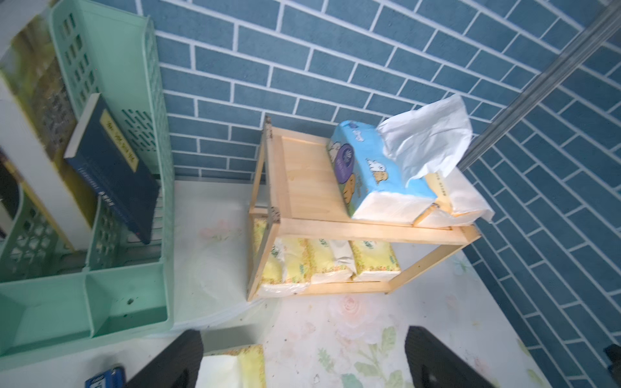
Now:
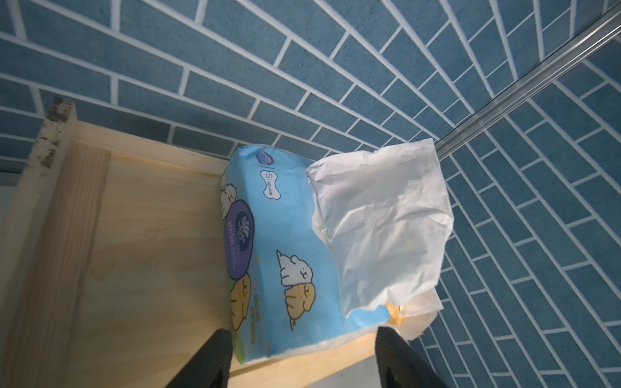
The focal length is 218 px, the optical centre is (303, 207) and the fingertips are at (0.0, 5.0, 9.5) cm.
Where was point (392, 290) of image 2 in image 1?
[429, 164]
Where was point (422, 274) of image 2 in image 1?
[445, 153]
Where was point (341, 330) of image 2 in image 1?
[404, 192]
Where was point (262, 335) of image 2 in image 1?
[363, 189]
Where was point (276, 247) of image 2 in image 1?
[366, 157]
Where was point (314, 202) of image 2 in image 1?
[383, 143]
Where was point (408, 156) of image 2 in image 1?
[442, 107]
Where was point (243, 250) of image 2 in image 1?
[348, 165]
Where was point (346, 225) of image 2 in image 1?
[402, 148]
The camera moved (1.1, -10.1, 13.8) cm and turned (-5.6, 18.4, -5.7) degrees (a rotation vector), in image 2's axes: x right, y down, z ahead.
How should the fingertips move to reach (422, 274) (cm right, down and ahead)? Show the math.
In image 1: (445, 153)
Lens distortion: small, but non-square pixels can throw off triangulation
Depth ≈ 12.7 cm
Right of the camera ≈ 7.0 cm
Down from the camera ≈ 3.6 cm
From the fingertips = (right, down, depth) - fingertips = (7.0, 3.6, 12.7) - (0.0, 5.0, 9.5) = (7.0, -1.4, 3.2) cm
Between the fingers? no
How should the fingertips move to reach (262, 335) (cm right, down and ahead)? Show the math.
In image 1: (363, 189)
Lens distortion: small
With the camera's turn undone = (363, 189) rotated by (5.6, -18.4, 5.7) degrees = (294, 171)
Parallax in y = 171 - 335 = -164 px
Pixels from centre = 171 - 207 = -36 px
Depth = (focal length × move down - pixels from centre × move ahead) / parallax = (218 × (-10.1) - (-36) × 13.8) / (-164) = (-2201.8 - (-496.8)) / (-164) = -1705 / (-164) = 10.4 cm
Right of the camera ≈ -2.0 cm
Down from the camera ≈ 5.7 cm
From the fingertips = (right, down, depth) - fingertips = (-2.0, 5.7, 10.4) - (0.0, 5.0, 9.5) = (-2.0, 0.7, 0.9) cm
Between the fingers? yes
